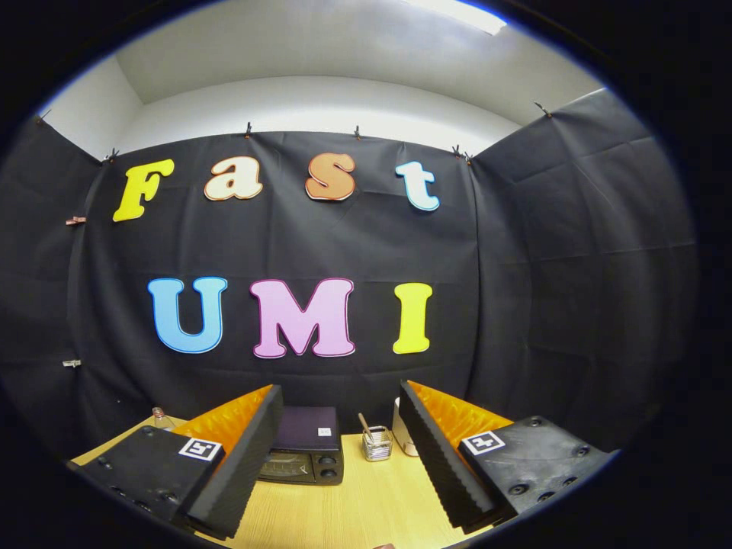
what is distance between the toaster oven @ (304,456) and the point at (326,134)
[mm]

1709 mm

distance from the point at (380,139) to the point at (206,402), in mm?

1970 mm

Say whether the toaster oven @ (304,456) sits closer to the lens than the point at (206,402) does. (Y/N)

Y

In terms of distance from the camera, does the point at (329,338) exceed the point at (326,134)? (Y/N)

N

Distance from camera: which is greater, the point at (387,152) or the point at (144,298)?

the point at (387,152)

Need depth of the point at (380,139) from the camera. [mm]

1404 mm

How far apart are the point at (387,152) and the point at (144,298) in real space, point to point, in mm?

1653 mm

